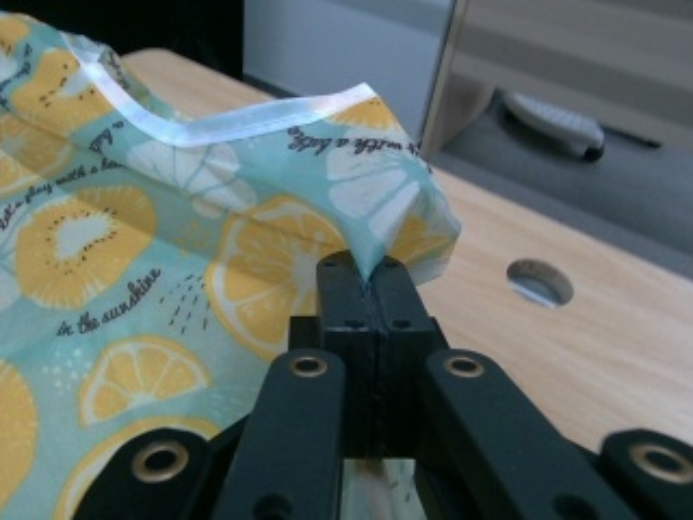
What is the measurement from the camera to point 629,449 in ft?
0.189

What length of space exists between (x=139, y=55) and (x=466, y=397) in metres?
0.651

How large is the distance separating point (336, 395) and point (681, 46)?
133.1cm

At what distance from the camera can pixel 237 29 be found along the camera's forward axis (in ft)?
4.685

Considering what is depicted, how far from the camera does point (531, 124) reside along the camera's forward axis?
172.8cm

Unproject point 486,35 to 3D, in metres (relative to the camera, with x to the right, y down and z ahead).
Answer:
(0.367, -0.593, 1.266)

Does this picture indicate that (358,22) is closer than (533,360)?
No

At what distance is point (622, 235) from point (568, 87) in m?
0.460

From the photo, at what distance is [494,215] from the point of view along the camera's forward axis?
0.418 metres

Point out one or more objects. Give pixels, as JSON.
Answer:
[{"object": "white hem band", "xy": [215, 122]}, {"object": "cloth", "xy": [76, 228]}]

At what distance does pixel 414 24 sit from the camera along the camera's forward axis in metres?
1.314

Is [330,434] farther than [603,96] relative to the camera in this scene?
No

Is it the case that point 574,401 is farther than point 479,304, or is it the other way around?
point 479,304

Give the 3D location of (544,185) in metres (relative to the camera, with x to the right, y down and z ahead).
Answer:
(0.628, -0.238, 1.540)

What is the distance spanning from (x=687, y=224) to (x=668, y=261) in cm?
23.1

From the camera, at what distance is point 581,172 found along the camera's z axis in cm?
162.2

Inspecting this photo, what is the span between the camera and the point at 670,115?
1142 millimetres

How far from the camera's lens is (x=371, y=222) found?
117mm
